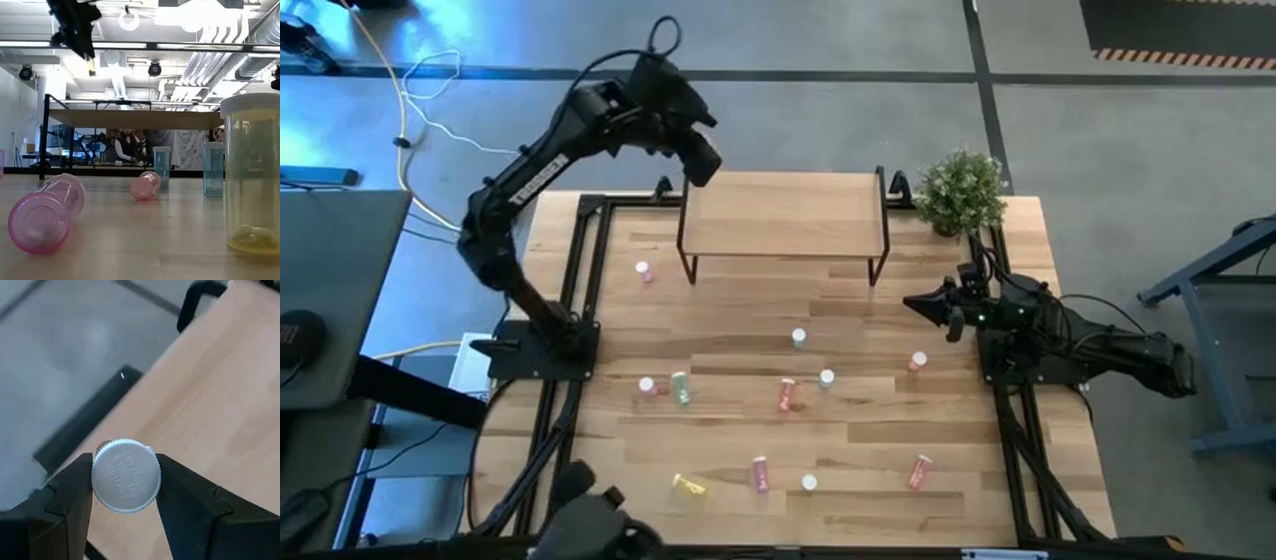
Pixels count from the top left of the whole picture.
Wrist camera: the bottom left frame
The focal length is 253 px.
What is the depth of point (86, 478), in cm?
8.2
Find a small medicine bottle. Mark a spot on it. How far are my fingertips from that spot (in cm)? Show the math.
Where the fingertips would meet: at (127, 466), depth ≈ 11.0 cm
Small medicine bottle: at (125, 474), depth ≈ 9.2 cm
Ahead = object depth − fingertip depth = 9.2 − 11.0 = -1.8 cm
Right of the fingertips ≈ -0.2 cm
Down from the fingertips ≈ 0.0 cm
Total distance = √(ahead² + right² + down²) = √((-1.8)² + (-0.2)² + 0.0²) = 1.8 cm
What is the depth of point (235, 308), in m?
0.334
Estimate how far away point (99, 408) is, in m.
0.877
